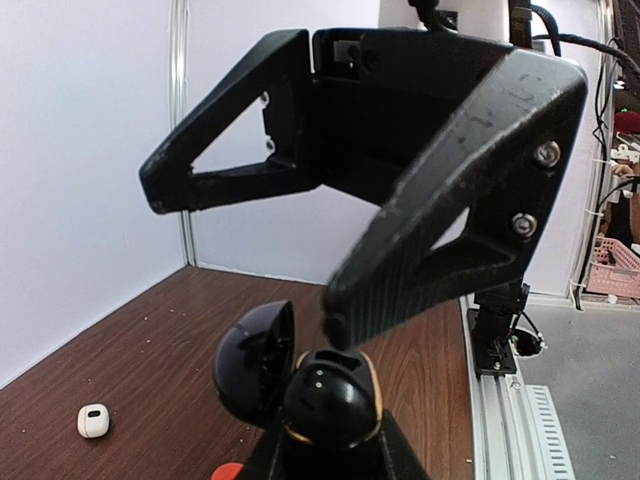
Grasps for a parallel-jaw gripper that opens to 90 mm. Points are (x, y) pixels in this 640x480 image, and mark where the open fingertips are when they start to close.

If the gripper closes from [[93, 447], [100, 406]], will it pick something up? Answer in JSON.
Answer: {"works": true}

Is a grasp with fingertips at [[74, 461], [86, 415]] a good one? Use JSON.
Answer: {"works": false, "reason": "slips"}

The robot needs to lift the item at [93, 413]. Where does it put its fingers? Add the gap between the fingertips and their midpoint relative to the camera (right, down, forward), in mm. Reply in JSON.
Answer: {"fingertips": [[76, 428], [117, 422]], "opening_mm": 64, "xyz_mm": [-308, 232, 332]}

